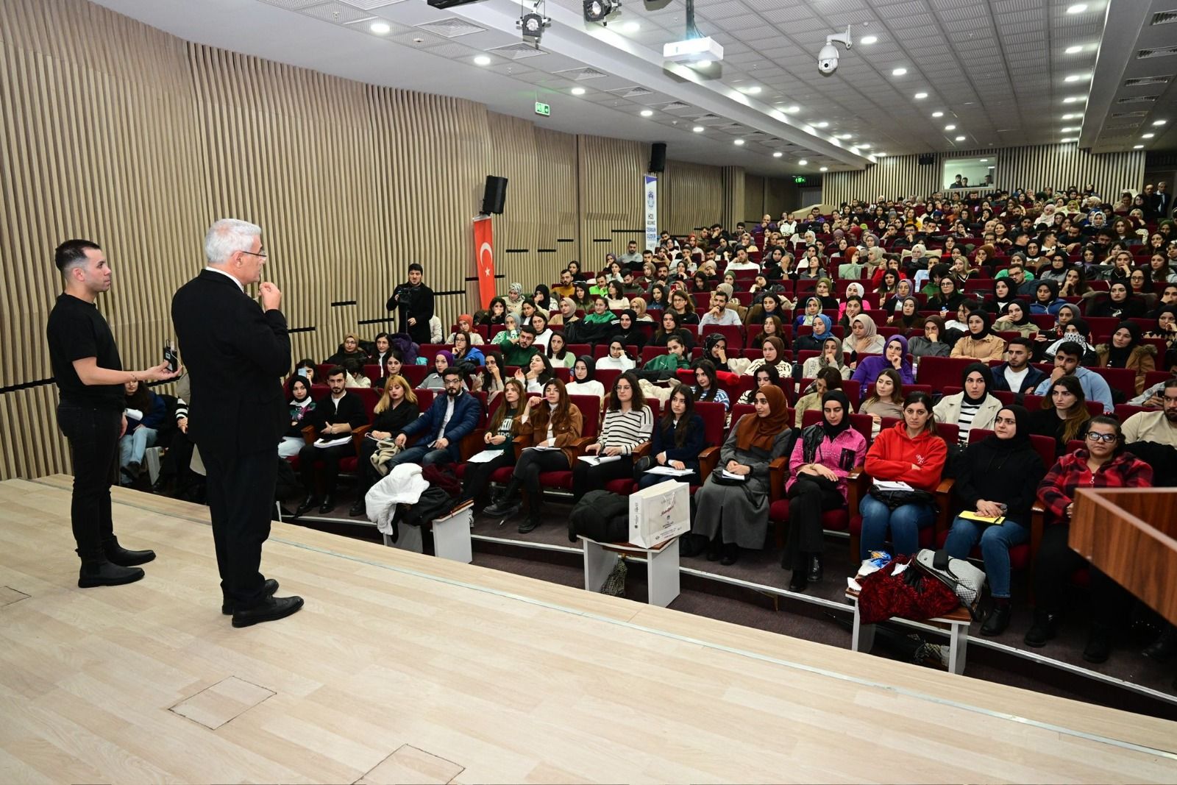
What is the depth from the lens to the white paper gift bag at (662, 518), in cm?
361.5
